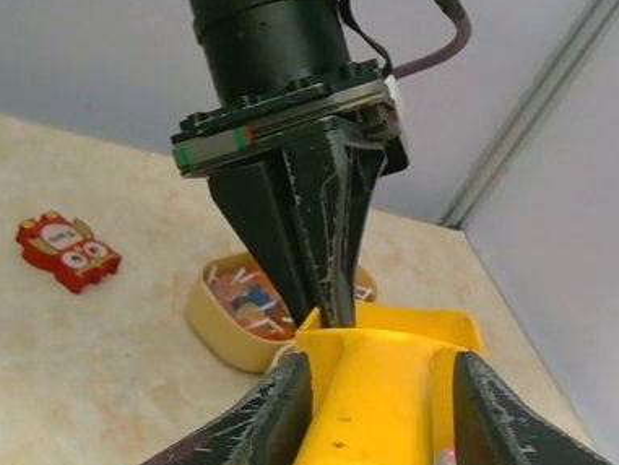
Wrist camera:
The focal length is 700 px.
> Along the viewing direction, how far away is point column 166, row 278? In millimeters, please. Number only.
626
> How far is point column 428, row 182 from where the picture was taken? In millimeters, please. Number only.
978
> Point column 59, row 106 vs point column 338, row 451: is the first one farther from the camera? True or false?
True.
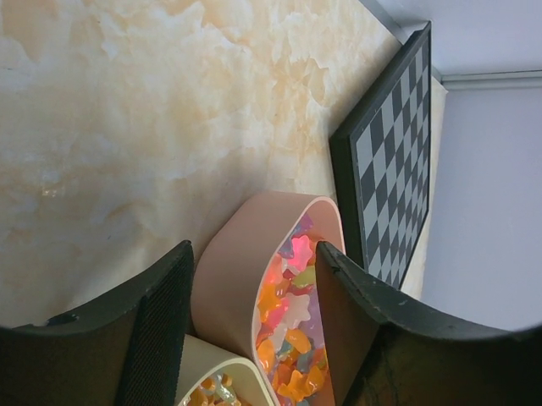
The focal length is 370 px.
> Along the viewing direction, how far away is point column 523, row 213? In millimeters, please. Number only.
801
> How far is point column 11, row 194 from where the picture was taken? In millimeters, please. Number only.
108
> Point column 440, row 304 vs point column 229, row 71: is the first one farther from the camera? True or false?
True.
